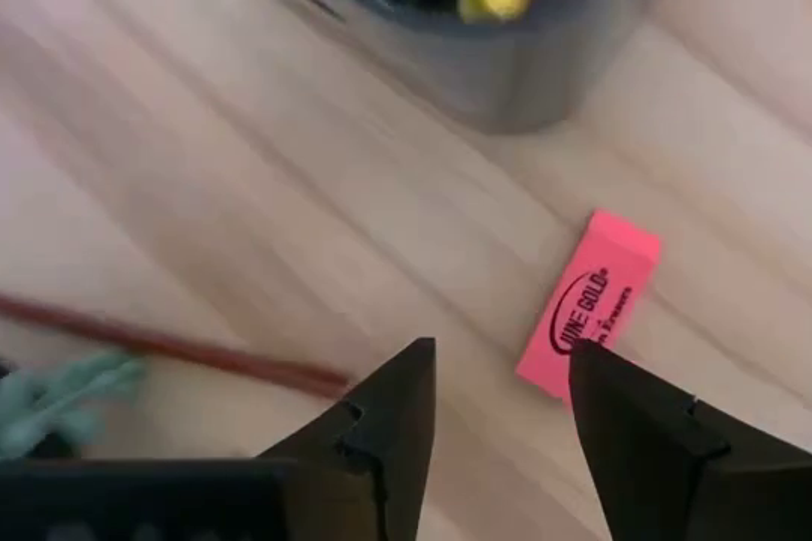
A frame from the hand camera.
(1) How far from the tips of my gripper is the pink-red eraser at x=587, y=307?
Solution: 3.7 cm from the fingertips.
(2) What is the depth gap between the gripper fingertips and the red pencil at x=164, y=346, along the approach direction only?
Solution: Approx. 4.3 cm.
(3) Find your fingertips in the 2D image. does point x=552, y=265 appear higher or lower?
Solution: In the 2D image, point x=552, y=265 appears higher than the fingertips.
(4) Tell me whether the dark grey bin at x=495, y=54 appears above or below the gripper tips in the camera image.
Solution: The dark grey bin at x=495, y=54 appears above the gripper tips in the camera image.
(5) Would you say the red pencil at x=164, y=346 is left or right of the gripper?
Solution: Easy: left.
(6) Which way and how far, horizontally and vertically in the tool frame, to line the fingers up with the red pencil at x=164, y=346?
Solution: It's 10.7 cm to the left and 2.2 cm down.
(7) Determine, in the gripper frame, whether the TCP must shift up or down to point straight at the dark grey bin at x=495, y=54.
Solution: It's up in the gripper's frame.
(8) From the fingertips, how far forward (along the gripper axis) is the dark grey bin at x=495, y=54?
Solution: Estimated 6.0 cm.
